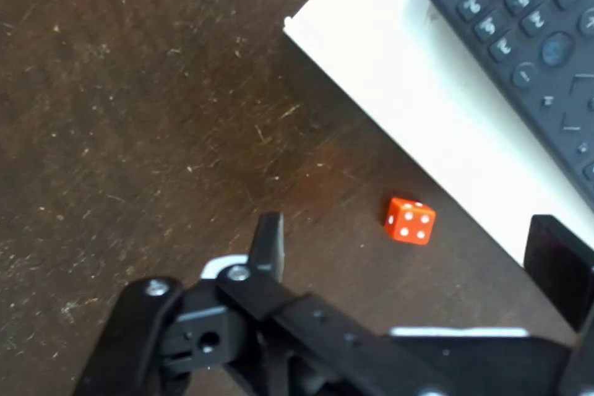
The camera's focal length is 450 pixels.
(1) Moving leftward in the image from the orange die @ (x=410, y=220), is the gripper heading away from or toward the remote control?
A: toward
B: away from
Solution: B
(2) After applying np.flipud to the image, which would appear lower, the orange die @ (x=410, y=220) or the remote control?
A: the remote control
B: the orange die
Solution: A
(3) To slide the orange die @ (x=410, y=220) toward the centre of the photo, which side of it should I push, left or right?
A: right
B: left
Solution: A
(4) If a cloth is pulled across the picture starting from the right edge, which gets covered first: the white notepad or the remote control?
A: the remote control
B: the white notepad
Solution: A
